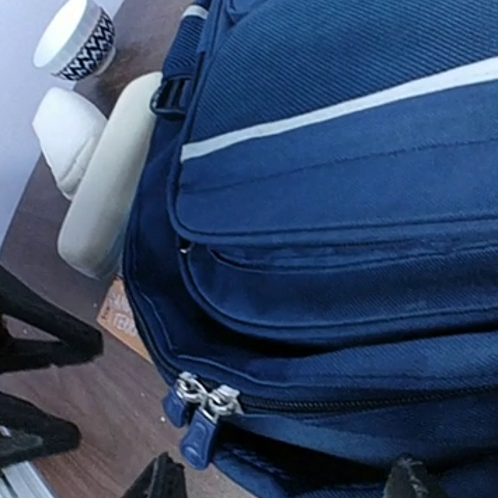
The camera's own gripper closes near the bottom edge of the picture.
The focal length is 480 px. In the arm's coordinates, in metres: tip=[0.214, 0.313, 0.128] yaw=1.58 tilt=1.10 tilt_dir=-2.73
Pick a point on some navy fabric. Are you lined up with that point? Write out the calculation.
Navy fabric: at (459, 277)
Where the gripper would land if lowered straight down: (379, 475)
Error right in the image ≈ 0.032 m
Error up in the image ≈ 0.057 m
Image right, in the arm's axes = (cos(yaw), sin(yaw)) = (cos(1.58), sin(1.58)) = (-0.009, 1.000)
Image up, in the arm's axes = (-sin(yaw), cos(yaw)) = (-1.000, -0.009)
Move = error right × image right + error up × image up = 0.032 × (-0.009, 1.000) + 0.057 × (-1.000, -0.009) = (-0.057, 0.031) m
New position = tip + move = (0.214, 0.313) + (-0.057, 0.031) = (0.157, 0.344) m
Length of the move = √((-0.057)² + 0.031²) = 0.065 m
Lined up (within 0.02 m)? 0.065 ≥ 0.02, so no
